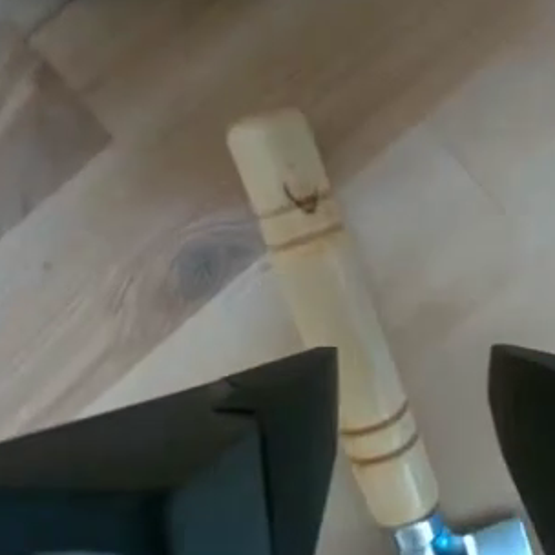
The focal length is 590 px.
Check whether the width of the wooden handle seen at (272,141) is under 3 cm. yes
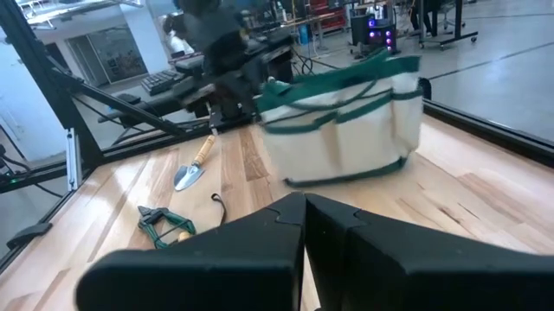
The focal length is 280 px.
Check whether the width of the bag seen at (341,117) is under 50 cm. yes
